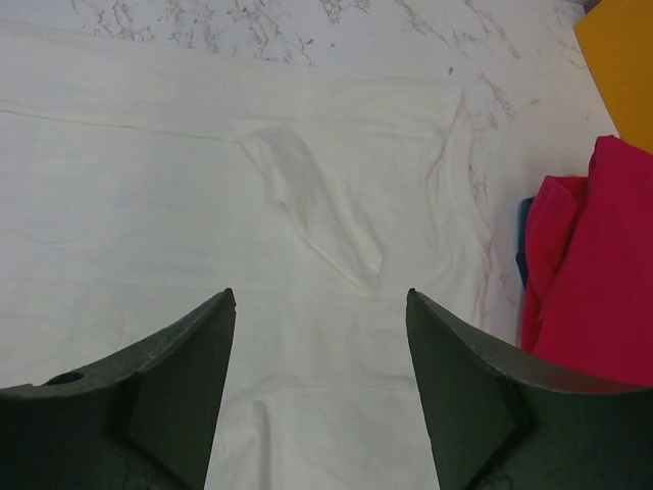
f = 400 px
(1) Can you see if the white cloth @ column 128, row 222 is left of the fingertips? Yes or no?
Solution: Yes.
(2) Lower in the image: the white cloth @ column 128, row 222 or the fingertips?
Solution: The fingertips.
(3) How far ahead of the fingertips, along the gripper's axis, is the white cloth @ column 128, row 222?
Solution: 15.0cm.
